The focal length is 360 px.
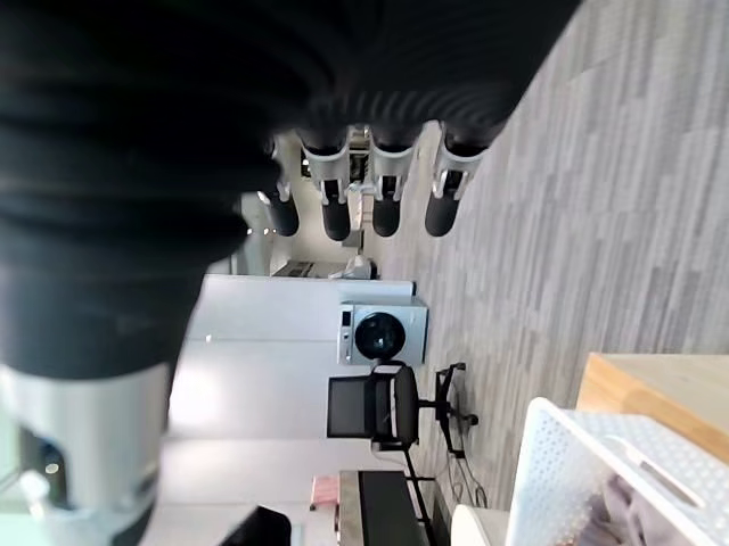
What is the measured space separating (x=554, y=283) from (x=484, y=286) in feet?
1.854

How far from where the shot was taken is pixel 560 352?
1348mm

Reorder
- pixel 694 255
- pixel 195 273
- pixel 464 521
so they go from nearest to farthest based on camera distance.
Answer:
pixel 195 273 < pixel 694 255 < pixel 464 521

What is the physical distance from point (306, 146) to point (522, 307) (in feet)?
5.477

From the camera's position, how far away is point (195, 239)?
5.9cm

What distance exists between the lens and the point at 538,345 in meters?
1.483

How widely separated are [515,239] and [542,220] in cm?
20.9

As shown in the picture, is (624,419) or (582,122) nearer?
(624,419)

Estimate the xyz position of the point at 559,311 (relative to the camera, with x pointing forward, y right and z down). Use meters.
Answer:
(1.350, 0.795, 0.078)

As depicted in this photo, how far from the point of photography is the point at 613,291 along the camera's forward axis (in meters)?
1.100

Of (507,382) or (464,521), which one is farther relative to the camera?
(507,382)

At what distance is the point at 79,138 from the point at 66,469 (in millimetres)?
57

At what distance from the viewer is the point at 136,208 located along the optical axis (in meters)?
0.053

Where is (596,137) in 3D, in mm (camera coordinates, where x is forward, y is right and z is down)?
(1146, 791, -488)

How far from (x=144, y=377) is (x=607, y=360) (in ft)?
2.157

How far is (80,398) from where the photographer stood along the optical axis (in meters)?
0.061

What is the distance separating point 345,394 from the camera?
2.403m

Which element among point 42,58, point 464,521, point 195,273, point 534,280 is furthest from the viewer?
point 534,280

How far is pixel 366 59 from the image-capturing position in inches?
2.46

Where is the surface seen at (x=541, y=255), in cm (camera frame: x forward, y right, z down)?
(144.9, 78.0, -14.0)

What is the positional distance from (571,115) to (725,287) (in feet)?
2.503

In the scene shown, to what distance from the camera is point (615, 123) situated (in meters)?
1.070

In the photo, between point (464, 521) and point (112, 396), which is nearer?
point (112, 396)
